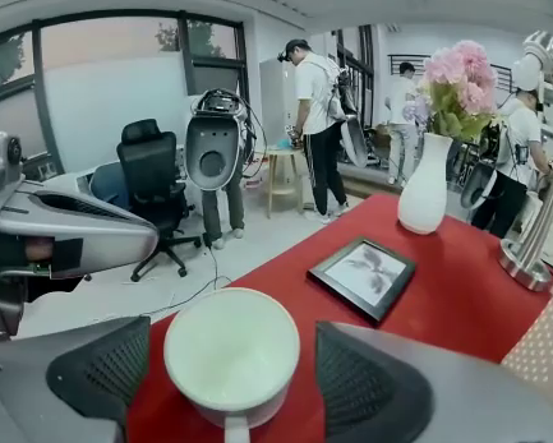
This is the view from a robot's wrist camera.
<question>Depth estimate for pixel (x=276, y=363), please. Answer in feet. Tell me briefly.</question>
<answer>0.3 feet or so.</answer>
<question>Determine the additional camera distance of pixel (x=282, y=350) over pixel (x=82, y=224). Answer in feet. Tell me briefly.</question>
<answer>0.1 feet, approximately.</answer>
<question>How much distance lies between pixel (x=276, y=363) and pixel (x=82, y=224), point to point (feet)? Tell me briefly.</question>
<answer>Approximately 0.4 feet.</answer>
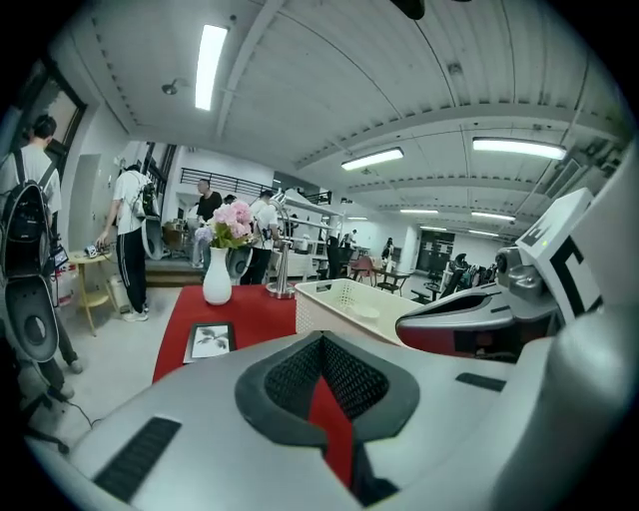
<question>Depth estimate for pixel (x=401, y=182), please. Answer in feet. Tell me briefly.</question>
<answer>10.5 feet or so.</answer>
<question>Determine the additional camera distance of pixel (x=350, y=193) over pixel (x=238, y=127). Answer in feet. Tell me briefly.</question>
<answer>7.8 feet, approximately.</answer>
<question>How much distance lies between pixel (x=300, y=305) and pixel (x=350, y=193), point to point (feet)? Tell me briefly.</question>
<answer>Approximately 15.1 feet.</answer>
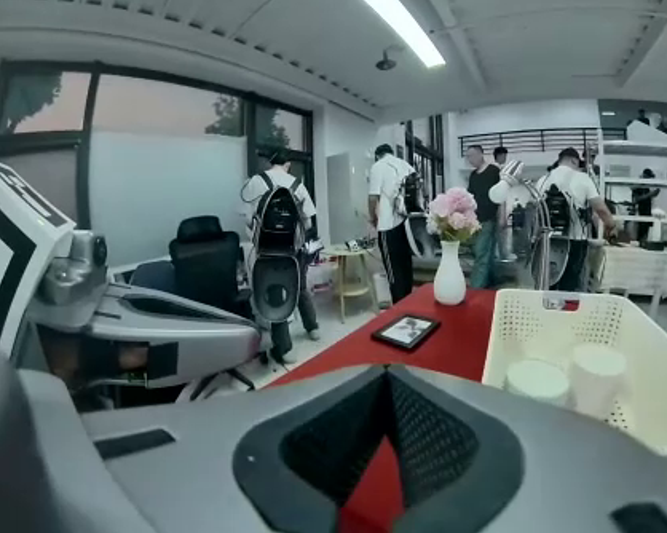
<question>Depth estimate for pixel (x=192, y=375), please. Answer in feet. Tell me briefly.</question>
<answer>0.4 feet or so.</answer>
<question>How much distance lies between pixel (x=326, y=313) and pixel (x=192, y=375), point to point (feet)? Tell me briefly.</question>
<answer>Approximately 8.2 feet.</answer>
